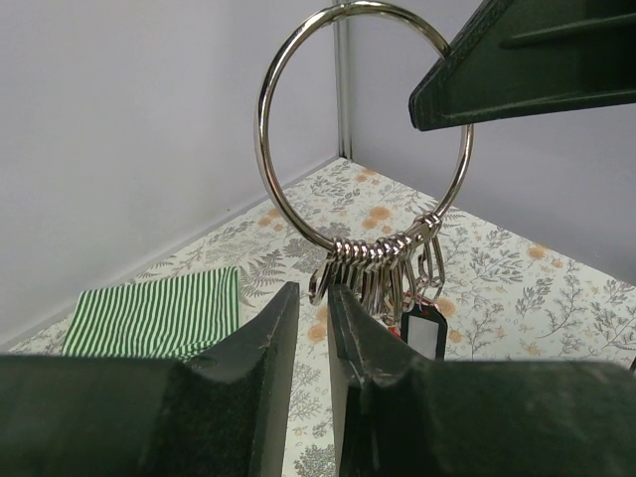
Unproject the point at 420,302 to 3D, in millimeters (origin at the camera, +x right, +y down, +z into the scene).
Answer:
(46, 27, 177)

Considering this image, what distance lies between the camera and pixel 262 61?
754 millimetres

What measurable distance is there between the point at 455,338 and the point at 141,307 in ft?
1.69

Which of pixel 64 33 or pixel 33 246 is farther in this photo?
pixel 33 246

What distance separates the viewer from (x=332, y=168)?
966mm

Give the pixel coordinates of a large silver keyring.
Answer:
[260,129]

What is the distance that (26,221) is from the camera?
590 mm

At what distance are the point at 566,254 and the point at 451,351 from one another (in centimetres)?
36.1

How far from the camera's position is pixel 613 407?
31mm

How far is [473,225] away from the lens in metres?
0.77

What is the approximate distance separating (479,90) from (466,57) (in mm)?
12

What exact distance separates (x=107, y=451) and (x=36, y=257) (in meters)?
0.75

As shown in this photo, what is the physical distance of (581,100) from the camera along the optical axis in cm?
12.5

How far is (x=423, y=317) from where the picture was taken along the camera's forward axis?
17.8 centimetres

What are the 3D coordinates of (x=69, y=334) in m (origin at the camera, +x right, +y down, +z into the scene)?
(-0.403, 0.146, 0.612)

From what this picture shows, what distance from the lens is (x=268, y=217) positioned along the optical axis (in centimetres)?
83.5

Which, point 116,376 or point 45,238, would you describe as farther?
point 45,238

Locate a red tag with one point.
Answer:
[395, 330]

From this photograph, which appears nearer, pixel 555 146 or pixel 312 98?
pixel 555 146
